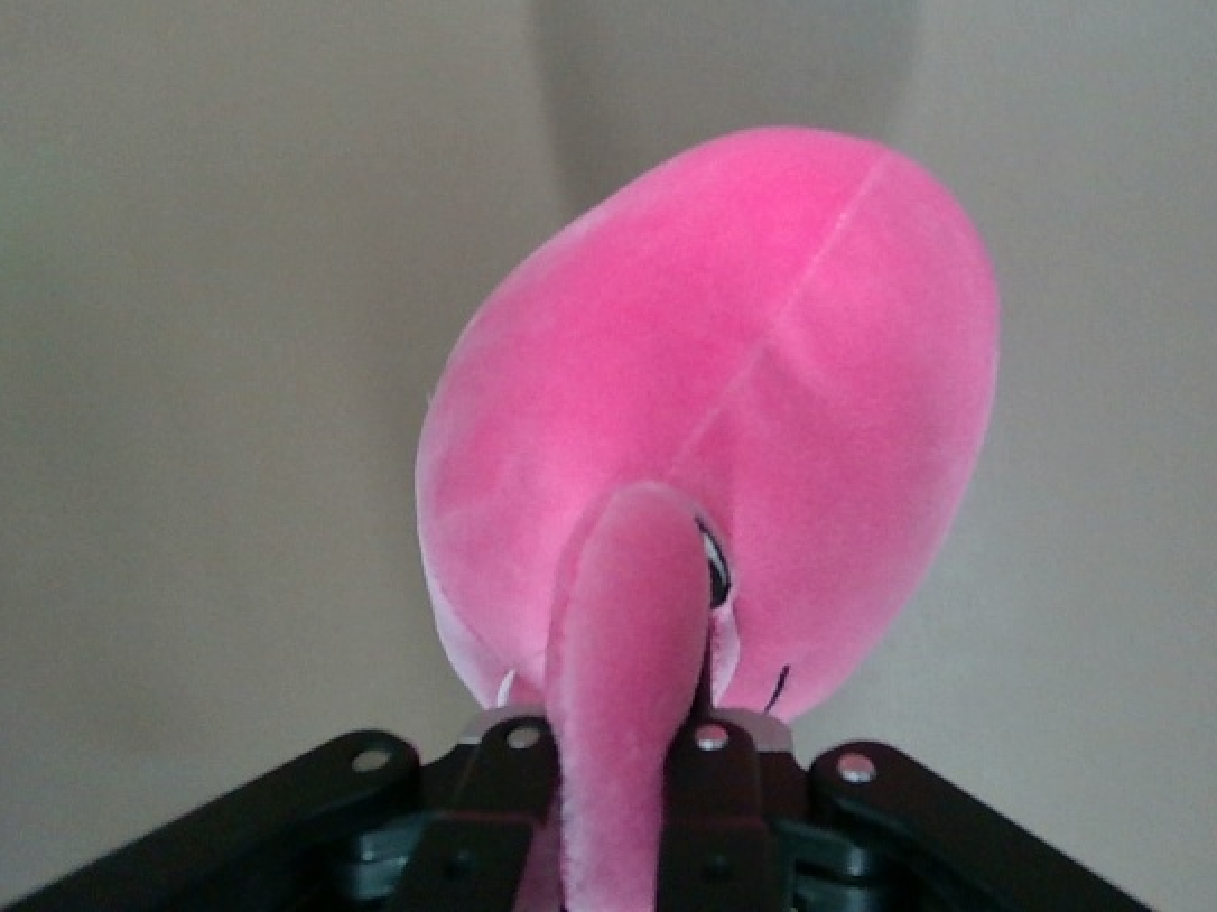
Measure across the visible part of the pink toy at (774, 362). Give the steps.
True size ≈ 16.8 cm
Endpoints: (484, 702), (931, 179)
Apparent size = sqrt((931 - 484)^2 + (702 - 179)^2) = 688 px
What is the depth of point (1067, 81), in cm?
34.4
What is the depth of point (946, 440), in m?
0.218
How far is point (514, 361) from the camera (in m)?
0.184
